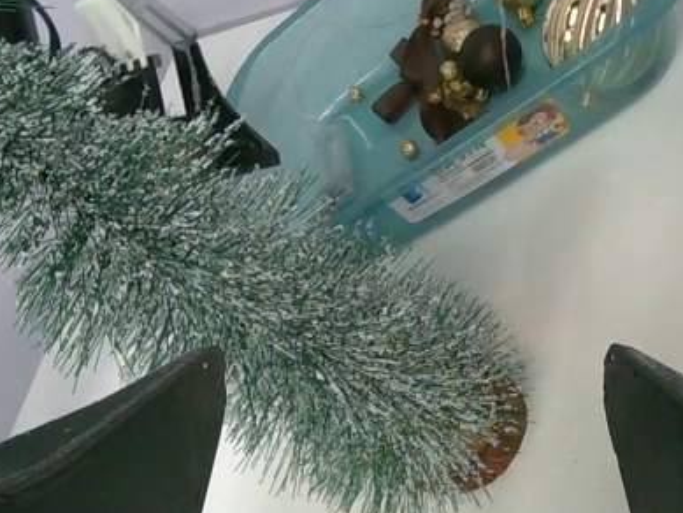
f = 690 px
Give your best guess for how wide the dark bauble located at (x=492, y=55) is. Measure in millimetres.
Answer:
Roughly 47 mm
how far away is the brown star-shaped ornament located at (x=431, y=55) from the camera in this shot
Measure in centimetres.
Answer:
Roughly 53.6 cm
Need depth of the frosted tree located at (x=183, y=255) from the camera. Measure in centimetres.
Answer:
Roughly 26.2 cm
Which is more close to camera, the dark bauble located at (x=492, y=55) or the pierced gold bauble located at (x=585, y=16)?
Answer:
The pierced gold bauble
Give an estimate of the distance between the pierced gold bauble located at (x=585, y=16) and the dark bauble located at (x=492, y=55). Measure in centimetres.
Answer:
Roughly 9.3 cm
